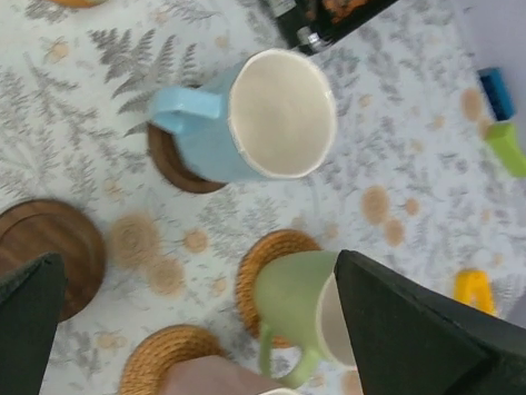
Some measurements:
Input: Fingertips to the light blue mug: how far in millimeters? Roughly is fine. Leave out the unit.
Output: 209
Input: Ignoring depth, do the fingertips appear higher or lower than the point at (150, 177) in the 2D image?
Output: lower
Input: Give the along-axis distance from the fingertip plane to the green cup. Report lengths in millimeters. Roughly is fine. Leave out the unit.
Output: 85
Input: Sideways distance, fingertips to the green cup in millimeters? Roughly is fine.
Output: 69 right
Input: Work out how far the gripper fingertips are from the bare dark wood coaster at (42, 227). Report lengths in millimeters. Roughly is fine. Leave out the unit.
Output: 223
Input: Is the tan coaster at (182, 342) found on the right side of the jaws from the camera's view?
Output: nope
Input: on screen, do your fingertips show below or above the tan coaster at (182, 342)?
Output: above
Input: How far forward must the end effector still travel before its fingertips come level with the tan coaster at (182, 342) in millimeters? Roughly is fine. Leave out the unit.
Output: 82
